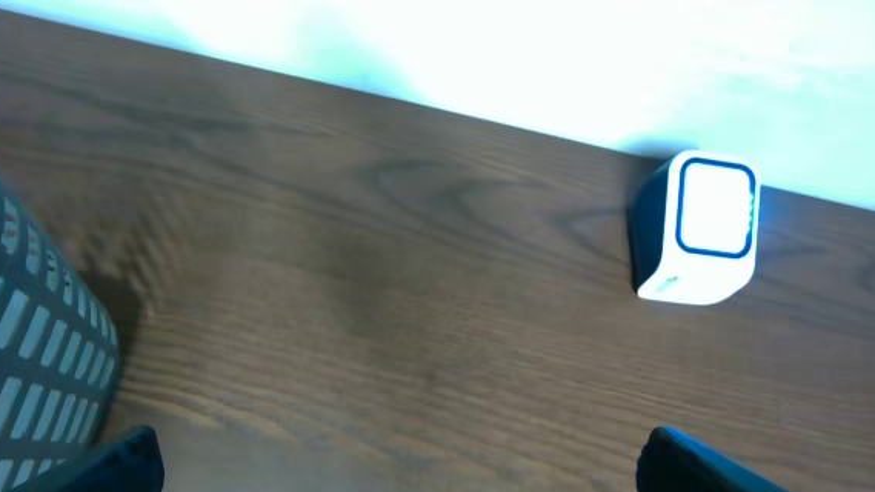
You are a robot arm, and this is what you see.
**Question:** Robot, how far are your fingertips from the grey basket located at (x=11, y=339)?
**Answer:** around 8.6 inches

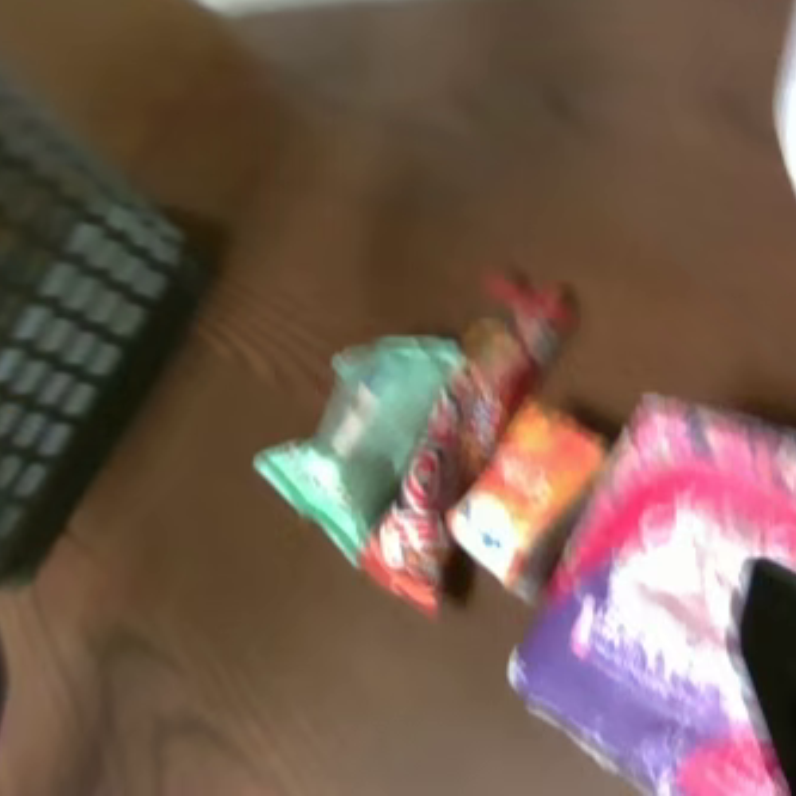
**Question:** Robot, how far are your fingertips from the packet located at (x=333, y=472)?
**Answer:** around 12.5 inches

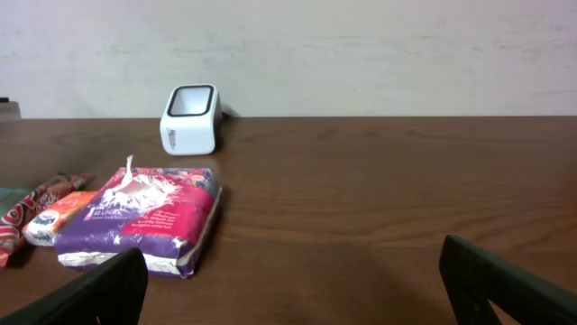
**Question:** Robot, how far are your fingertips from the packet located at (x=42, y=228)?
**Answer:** around 13.5 inches

